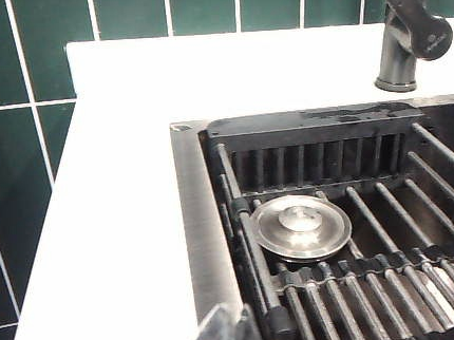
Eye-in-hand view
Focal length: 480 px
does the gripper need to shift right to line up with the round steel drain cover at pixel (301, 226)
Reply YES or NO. YES
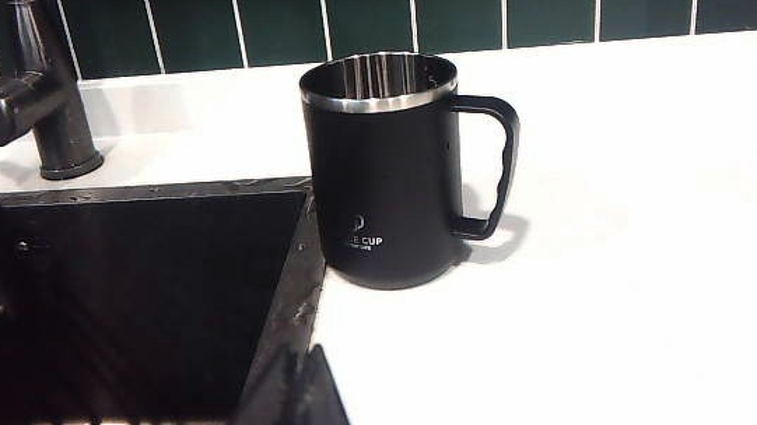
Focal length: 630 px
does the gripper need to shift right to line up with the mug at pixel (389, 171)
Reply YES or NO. YES
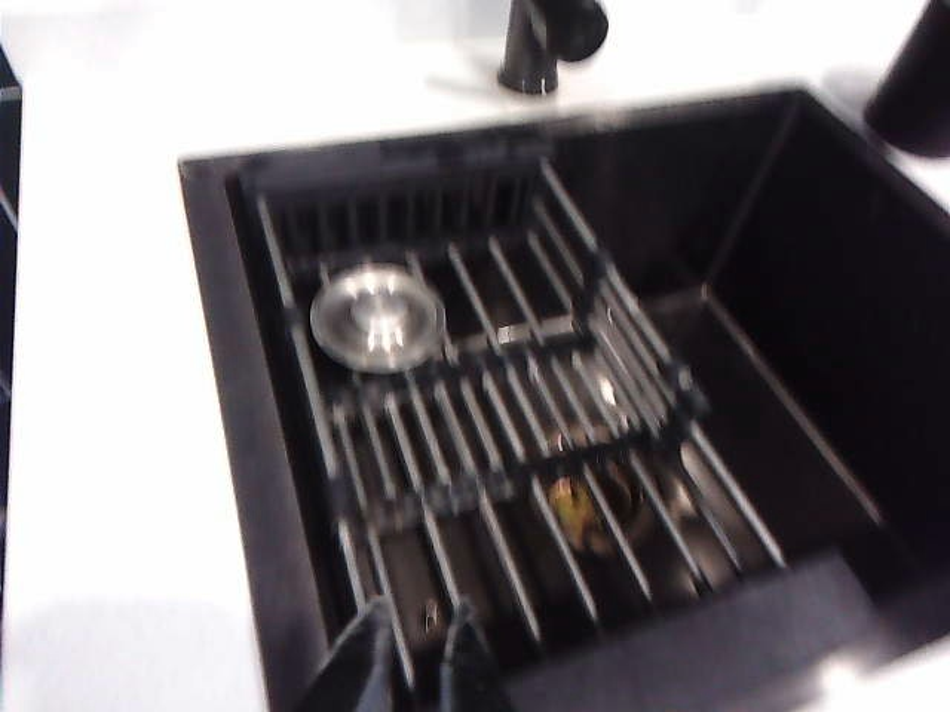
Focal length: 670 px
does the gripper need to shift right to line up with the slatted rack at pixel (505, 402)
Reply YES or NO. YES
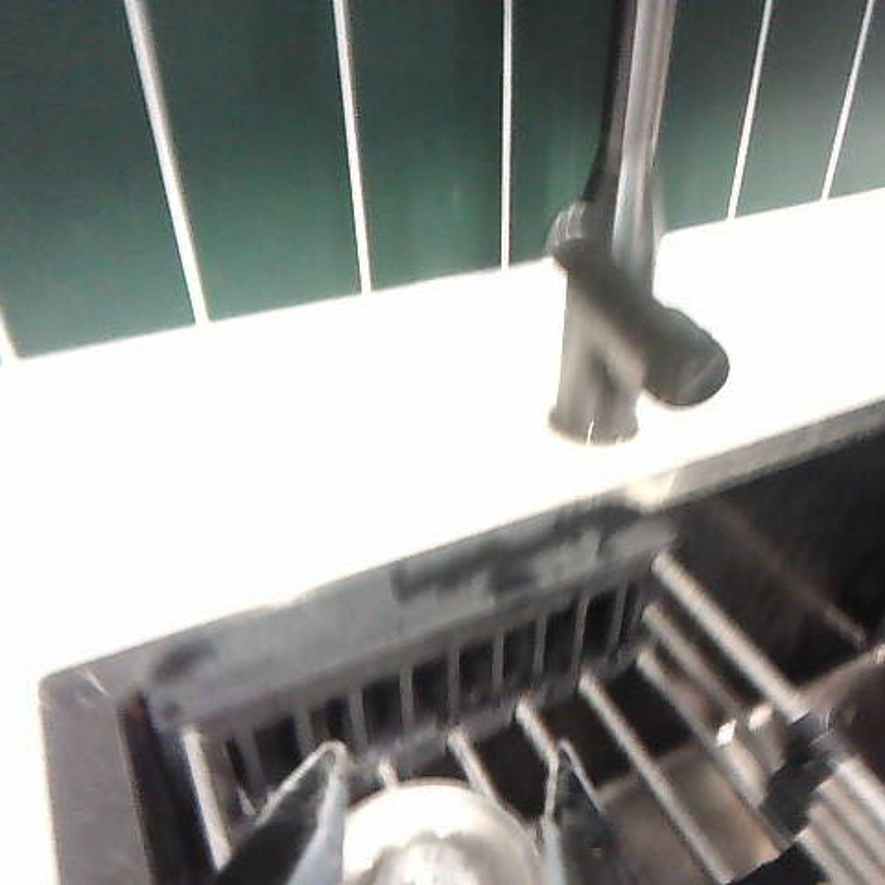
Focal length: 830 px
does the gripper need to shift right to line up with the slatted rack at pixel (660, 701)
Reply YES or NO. YES
